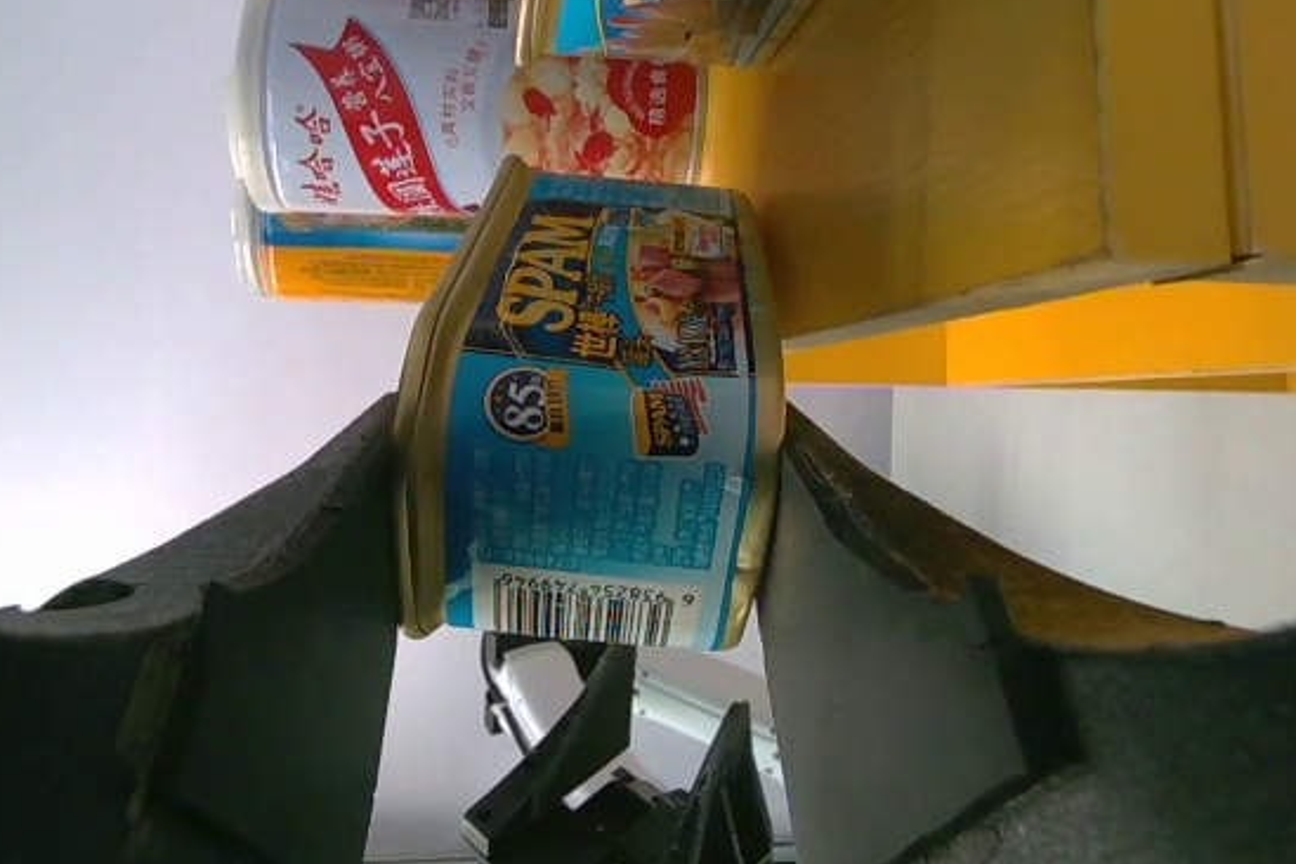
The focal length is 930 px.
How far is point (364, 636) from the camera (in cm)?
10.4
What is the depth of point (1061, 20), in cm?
8.9
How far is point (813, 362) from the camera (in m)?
0.421
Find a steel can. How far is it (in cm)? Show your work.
Pixel: (591, 421)
Opposite edges: (400, 395), (782, 411)
Span in the image = √((782 − 400)² + (411 − 395)²) = 382 px
True span ≈ 5.2 cm
Depth = focal length × true span ÷ span in the image = 930 × 5.2 ÷ 382 = 12.7 cm
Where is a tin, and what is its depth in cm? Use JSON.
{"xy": [291, 256], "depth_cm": 32.3}
